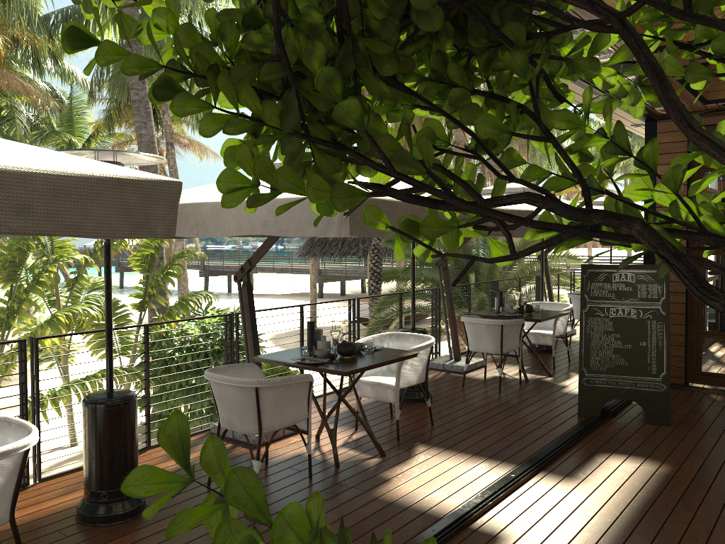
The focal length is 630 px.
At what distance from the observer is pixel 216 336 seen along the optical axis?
1108 centimetres

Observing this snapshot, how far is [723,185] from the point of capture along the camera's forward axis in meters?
6.71

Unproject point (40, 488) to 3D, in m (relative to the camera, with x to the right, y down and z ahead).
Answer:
(-2.14, 1.52, 4.17)

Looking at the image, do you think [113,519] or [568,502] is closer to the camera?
[113,519]

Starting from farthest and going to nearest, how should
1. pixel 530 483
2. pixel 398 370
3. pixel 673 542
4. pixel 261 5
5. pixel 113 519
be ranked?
pixel 398 370
pixel 530 483
pixel 113 519
pixel 673 542
pixel 261 5

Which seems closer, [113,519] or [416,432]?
[113,519]

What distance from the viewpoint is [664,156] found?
6.93 meters

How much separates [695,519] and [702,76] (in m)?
3.95

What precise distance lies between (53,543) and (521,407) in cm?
420

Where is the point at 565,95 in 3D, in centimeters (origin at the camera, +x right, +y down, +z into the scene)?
(17, -14, 54)

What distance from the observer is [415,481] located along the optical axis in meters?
4.26

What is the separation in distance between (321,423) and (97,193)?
3.42m

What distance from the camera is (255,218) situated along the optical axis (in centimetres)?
359

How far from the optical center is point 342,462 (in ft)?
15.2

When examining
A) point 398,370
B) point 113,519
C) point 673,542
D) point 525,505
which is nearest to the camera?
point 673,542

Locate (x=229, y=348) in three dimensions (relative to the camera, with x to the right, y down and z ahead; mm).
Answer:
(-1176, 781, 5562)

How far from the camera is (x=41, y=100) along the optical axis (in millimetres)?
17407

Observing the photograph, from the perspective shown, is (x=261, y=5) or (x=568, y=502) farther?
(x=568, y=502)

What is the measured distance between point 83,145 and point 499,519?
1322 inches

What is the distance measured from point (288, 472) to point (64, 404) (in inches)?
243

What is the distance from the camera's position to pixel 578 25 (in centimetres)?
40

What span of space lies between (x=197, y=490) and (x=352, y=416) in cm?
197

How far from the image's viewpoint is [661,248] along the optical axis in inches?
11.5
